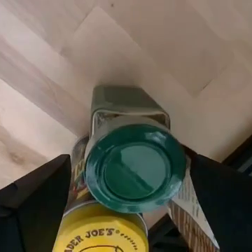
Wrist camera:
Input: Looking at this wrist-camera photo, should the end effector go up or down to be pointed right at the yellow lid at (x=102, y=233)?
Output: down
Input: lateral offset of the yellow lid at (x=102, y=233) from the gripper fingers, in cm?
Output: left by 1.4 centimetres
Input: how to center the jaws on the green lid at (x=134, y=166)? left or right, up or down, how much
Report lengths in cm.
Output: right by 0.0 centimetres and up by 0.7 centimetres
